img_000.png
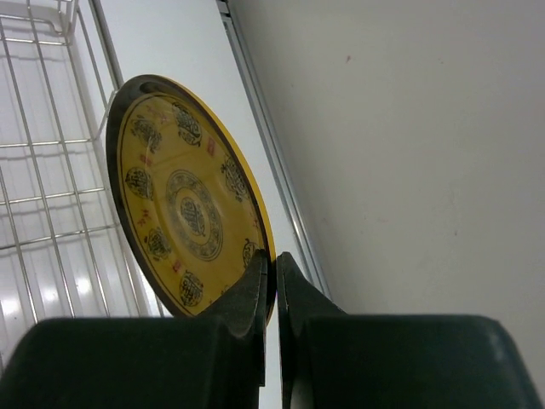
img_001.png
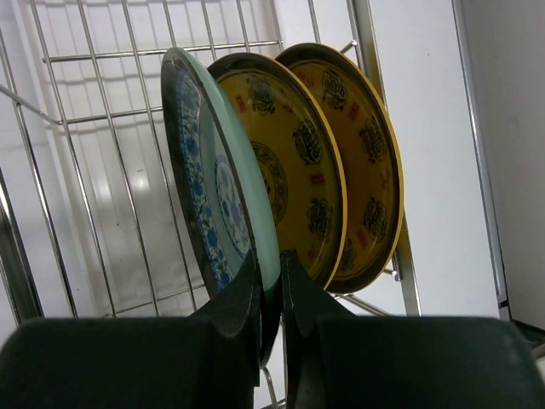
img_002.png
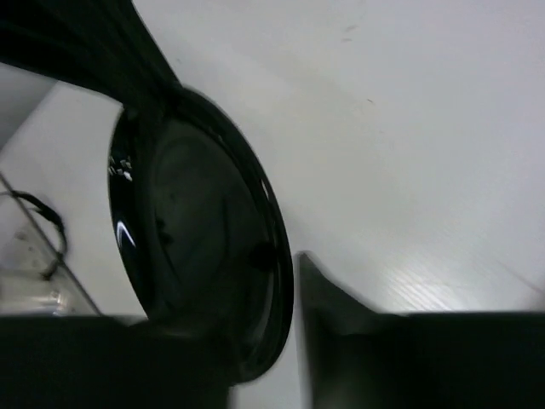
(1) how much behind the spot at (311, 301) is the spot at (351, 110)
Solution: 30.0 centimetres
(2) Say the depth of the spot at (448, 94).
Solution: 36.1 centimetres
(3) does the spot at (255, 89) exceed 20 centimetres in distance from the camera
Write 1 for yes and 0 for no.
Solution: 1
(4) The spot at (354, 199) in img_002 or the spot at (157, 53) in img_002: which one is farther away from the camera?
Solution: The spot at (354, 199) in img_002
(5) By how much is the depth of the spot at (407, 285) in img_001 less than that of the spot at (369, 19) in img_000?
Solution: 22.0 centimetres
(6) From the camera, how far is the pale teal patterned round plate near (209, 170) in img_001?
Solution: 20.8 centimetres
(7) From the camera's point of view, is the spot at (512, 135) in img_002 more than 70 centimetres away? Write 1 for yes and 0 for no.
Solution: 0
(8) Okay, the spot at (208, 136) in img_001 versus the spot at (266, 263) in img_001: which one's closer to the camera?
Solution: The spot at (266, 263) in img_001
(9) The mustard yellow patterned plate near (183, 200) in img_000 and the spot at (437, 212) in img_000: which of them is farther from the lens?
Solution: The spot at (437, 212) in img_000
